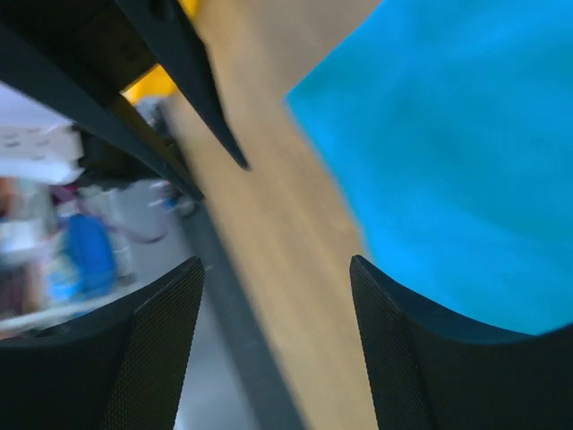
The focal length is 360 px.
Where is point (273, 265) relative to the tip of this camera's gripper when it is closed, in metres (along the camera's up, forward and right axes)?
(-0.031, 0.226, -0.011)

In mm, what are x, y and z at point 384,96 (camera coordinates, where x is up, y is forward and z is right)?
(75, 218, 59)

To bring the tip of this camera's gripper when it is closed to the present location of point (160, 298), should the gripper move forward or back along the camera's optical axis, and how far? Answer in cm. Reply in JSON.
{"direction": "back", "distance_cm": 4.8}

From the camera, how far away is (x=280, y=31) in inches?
12.20

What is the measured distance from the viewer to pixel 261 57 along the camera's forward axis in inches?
13.25

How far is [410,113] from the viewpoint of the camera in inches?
8.20

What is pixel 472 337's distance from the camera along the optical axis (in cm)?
6.4

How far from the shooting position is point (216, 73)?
1.341 ft

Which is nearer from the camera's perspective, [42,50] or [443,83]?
[42,50]

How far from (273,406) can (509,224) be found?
13.75 inches

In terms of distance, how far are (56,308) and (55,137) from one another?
1.706 m

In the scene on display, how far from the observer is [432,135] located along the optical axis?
201 millimetres

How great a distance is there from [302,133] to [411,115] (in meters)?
0.117

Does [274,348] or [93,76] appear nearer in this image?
[93,76]

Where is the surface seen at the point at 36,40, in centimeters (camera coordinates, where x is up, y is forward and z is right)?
(6.4, 12.7, -9.1)

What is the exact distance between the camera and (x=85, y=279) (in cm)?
165.9

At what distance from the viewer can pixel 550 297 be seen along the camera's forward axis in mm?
169

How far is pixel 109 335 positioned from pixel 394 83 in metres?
0.201

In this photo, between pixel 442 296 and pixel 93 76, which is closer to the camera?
pixel 93 76

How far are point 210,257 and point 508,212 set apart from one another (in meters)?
0.392

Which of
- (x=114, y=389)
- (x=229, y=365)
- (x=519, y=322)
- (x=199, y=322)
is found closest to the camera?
(x=114, y=389)

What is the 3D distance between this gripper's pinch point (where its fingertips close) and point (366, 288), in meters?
0.043

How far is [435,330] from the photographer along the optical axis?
72mm

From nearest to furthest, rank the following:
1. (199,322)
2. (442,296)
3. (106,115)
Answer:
(106,115) < (442,296) < (199,322)

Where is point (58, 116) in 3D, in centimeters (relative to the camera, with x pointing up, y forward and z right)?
(11.4, 39.5, -26.0)

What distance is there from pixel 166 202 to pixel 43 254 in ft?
5.393

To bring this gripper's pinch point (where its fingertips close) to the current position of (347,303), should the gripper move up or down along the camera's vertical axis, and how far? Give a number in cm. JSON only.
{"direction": "down", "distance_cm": 5.2}
